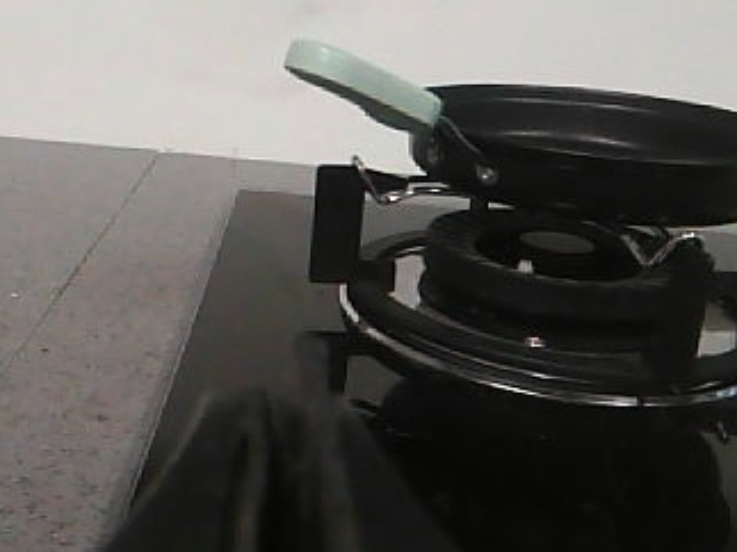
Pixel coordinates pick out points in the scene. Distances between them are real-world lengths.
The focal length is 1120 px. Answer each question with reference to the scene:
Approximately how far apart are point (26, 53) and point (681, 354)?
0.49 metres

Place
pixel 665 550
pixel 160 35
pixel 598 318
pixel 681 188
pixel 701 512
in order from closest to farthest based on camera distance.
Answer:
pixel 665 550, pixel 701 512, pixel 681 188, pixel 598 318, pixel 160 35

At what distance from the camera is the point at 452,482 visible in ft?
1.14

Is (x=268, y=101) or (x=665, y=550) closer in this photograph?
(x=665, y=550)

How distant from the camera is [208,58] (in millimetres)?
723

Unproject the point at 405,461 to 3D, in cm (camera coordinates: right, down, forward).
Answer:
(1.1, 5.8, 35.8)

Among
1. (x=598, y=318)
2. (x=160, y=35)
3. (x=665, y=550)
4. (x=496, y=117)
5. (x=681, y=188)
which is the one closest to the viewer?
(x=665, y=550)

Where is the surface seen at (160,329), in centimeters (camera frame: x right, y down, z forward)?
(-8.4, 2.2, 45.1)

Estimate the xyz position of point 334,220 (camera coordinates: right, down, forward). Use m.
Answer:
(-0.014, -0.023, 0.453)

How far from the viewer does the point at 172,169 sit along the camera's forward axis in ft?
2.29

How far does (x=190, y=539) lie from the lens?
0.281 ft

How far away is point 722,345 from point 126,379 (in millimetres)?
234

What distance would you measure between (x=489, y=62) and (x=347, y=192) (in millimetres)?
311

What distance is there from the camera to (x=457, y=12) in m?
0.72

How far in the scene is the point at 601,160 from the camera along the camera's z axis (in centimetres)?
39.1

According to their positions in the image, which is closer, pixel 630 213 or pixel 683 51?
pixel 630 213

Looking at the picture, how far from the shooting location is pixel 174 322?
458 millimetres

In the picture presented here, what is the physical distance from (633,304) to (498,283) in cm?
5.0

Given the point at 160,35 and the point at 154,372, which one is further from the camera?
the point at 160,35

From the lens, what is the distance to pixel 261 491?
10.5 cm

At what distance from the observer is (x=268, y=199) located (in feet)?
2.11

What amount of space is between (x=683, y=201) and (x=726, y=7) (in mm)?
368

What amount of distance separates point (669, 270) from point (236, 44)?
406 millimetres
